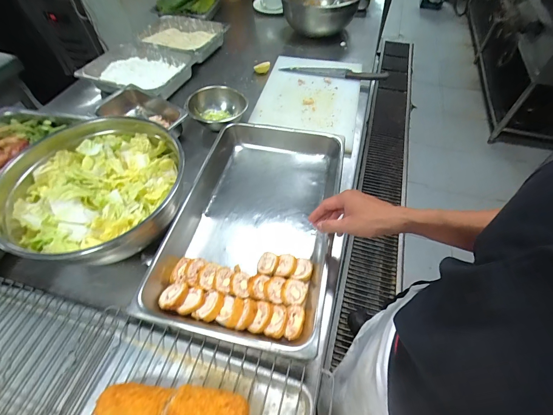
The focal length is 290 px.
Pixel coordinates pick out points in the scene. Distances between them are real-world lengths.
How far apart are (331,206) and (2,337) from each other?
2.018 ft

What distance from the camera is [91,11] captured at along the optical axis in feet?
7.05

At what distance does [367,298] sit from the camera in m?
1.51

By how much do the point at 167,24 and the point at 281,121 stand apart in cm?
91.6

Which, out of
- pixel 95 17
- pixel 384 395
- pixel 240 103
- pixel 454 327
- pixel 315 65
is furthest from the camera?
pixel 95 17

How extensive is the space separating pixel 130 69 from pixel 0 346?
0.98m

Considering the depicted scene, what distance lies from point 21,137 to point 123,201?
1.549 ft

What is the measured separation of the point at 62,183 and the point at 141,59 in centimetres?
79.0

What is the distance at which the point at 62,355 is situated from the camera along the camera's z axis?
47.3 centimetres

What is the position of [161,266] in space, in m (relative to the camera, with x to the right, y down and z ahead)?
(-0.227, 0.116, 0.570)

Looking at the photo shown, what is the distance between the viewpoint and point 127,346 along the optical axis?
490mm

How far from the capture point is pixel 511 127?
2.15m

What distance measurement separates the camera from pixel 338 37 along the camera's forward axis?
4.115 feet

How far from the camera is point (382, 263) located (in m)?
1.62

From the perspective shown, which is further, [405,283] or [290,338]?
[405,283]

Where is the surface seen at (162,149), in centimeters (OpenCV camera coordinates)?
(-26.6, -13.6, 67.4)

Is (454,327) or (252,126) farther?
(252,126)

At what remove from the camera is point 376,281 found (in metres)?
1.60

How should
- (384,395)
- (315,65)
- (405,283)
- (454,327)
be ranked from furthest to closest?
1. (405,283)
2. (315,65)
3. (384,395)
4. (454,327)

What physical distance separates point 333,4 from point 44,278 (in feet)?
4.81

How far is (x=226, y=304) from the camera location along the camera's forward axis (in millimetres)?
523

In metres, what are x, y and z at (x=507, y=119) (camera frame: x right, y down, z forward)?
(1.716, -0.655, 2.138)

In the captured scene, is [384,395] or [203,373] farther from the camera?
[203,373]
